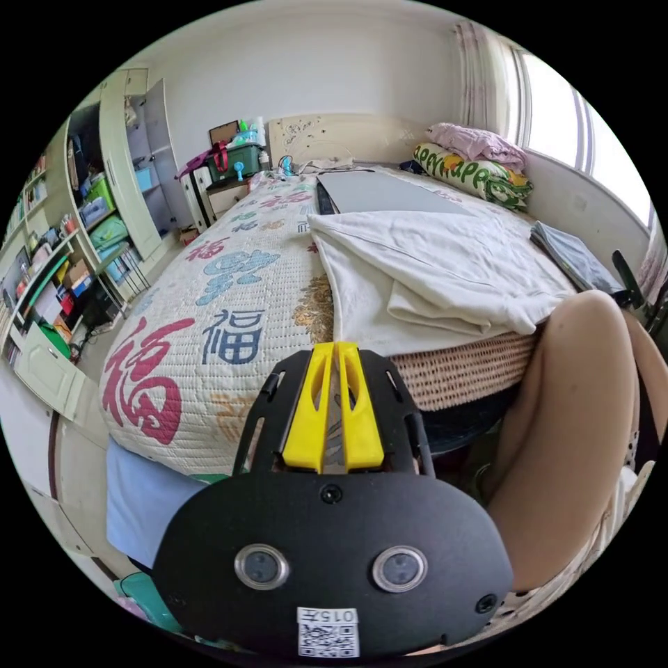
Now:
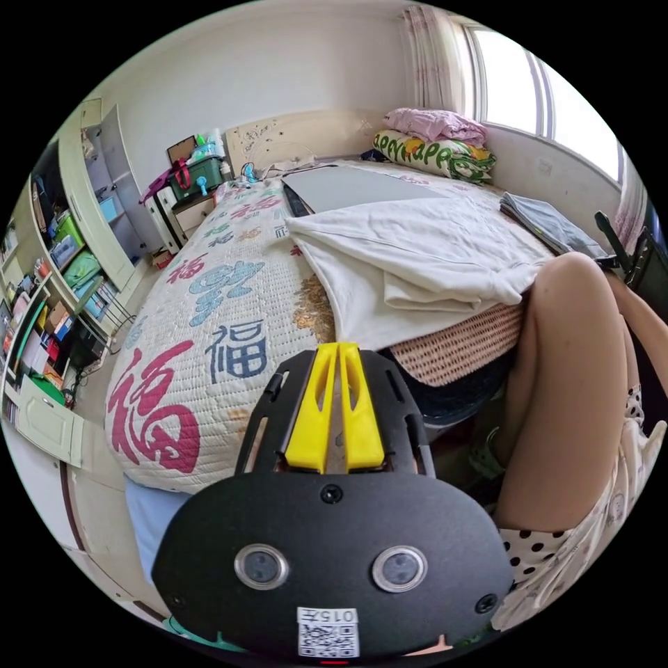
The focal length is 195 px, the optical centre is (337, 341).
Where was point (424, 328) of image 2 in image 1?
[424, 344]
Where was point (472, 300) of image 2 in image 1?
[481, 322]
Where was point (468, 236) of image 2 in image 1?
[490, 257]
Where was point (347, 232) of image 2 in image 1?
[366, 235]
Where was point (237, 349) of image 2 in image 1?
[233, 335]
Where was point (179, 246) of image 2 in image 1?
[207, 226]
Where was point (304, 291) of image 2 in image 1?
[311, 288]
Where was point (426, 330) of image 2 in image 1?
[426, 346]
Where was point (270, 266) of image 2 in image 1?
[284, 259]
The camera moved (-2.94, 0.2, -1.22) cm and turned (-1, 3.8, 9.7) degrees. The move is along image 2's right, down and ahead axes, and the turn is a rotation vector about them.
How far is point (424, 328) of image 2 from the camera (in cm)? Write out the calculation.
Same point in image 1: (424, 344)
Lens distortion: small
Corrected for the turn = (424, 344) rotated by (1, -3.8, -9.7) degrees = (408, 327)
Parallax in x = 408 - 424 = -16 px
Pixels from centre = 408 - 337 = 71 px
Depth = (focal length * move right - pixels from centre * move ahead) / parallax = (195 * (-2.94) - 71 * (-1.22)) / (-16) = (-573.3 - (-86.62)) / (-16) = -486.68 / (-16) = 30.4 cm
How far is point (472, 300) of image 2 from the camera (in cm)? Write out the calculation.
Same point in image 1: (481, 322)
Lens distortion: too large to triangulate
Depth ≈ 28.1 cm
